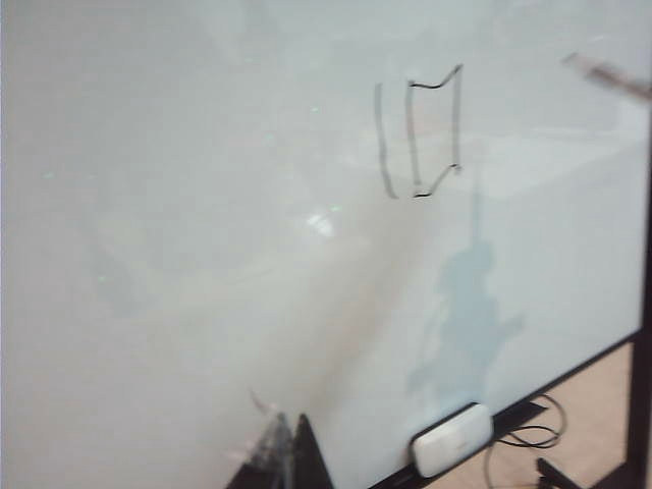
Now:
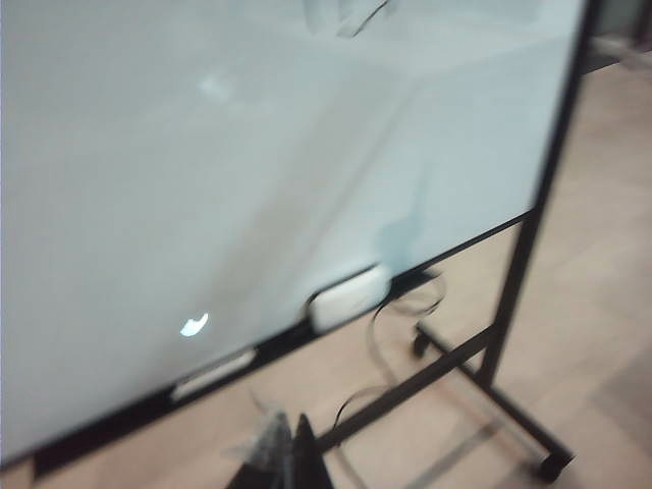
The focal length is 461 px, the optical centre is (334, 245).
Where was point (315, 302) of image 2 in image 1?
[415, 446]
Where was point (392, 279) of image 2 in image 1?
[496, 416]
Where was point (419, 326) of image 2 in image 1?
[540, 465]
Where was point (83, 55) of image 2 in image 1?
[211, 248]
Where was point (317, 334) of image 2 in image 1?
[424, 478]
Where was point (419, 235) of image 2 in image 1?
[518, 367]
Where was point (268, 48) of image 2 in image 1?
[353, 219]
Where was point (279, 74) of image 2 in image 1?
[364, 238]
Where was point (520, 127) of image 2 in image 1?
[608, 250]
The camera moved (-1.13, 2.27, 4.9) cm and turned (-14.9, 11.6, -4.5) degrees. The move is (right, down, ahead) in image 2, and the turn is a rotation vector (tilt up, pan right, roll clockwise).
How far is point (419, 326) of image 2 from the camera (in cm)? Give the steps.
Same point in image 1: (540, 465)
Lens distortion: small
Corrected for the turn = (540, 465) rotated by (14.9, -11.6, 4.5) degrees = (413, 332)
Disparity in x = 413 - 419 = -6 px, too small to triangulate
Depth by eye: about 144.7 cm
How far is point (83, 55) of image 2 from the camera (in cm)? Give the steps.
Same point in image 1: (211, 248)
Lens distortion: small
Corrected for the turn = (211, 248) rotated by (14.9, -11.6, 4.5) degrees = (102, 105)
Disparity in y = 105 - 55 = 50 px
Pixels from centre = 105 - 245 = -140 px
Depth = (focal length * move down - pixels from centre * move ahead) / disparity = (461 * 2.27 - (-140) * 4.9) / 50 = (1046.47 - (-686)) / 50 = 1732.47 / 50 = 34.6 cm
